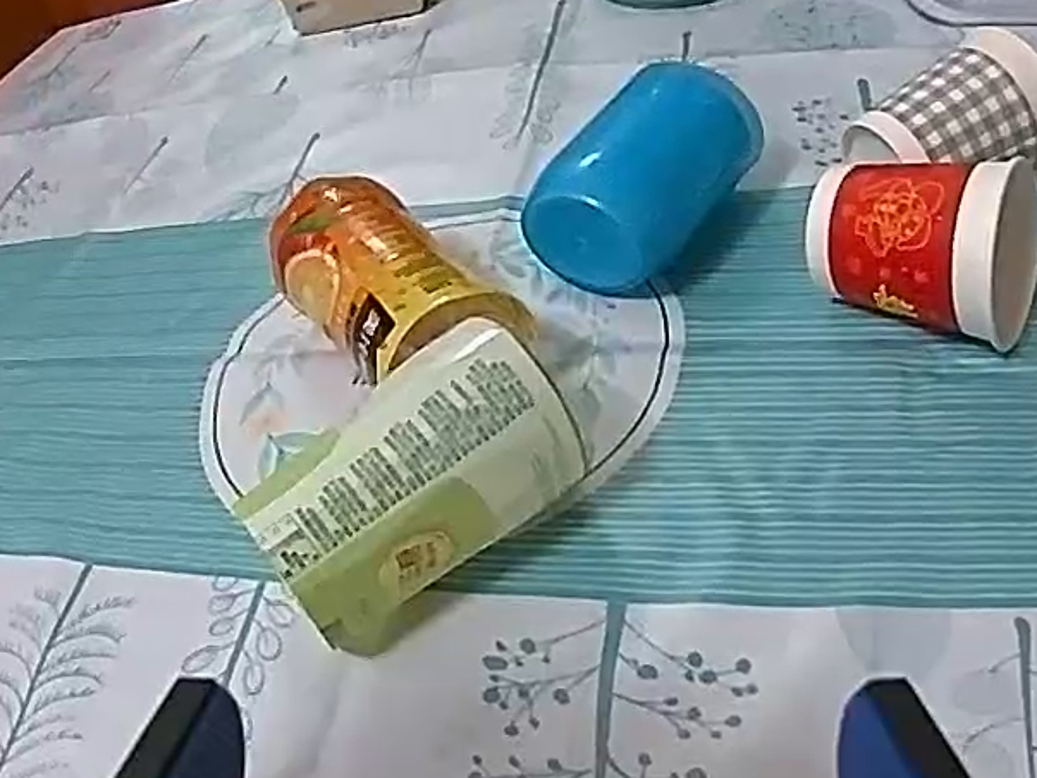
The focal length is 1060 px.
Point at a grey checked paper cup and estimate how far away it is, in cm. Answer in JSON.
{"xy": [969, 102], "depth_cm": 39.4}
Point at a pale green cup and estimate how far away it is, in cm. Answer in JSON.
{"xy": [427, 489], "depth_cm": 30.8}
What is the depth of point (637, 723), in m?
0.30
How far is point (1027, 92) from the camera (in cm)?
39.2
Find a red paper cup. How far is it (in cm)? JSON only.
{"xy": [926, 248], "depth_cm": 34.5}
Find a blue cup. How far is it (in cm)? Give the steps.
Location: (642, 171)
Endpoints: (580, 128), (705, 228)
Size in the image = √((705 - 580)² + (228 - 128)²) = 160 px
Real size ≈ 6.5 cm
Distance from the camera = focal length × real size / size in the image = 1060 × 6.5 / 160 = 43.1 cm
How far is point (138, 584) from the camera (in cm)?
36.9
